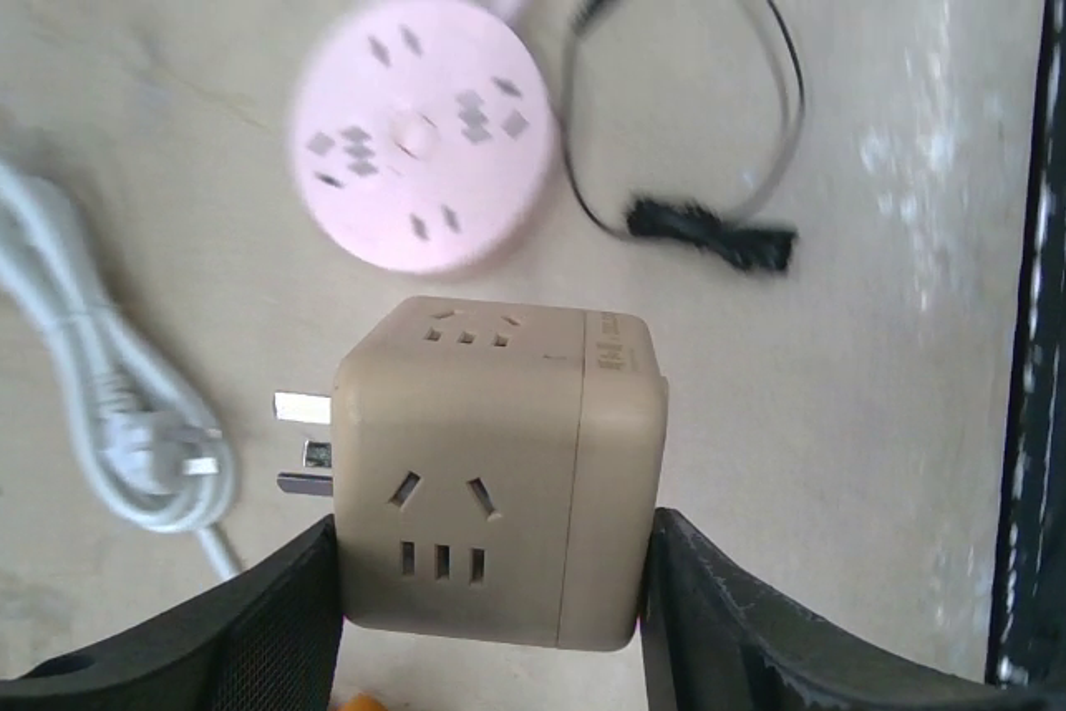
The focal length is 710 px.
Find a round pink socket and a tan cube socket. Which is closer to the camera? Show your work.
Round pink socket: pixel (423, 131), depth: about 26.1 cm
Tan cube socket: pixel (496, 396), depth: about 11.5 cm
Compare the depths: 11.5 < 26.1
Closer: tan cube socket
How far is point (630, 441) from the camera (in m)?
0.115
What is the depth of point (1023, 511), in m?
0.260
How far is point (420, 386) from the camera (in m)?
0.116
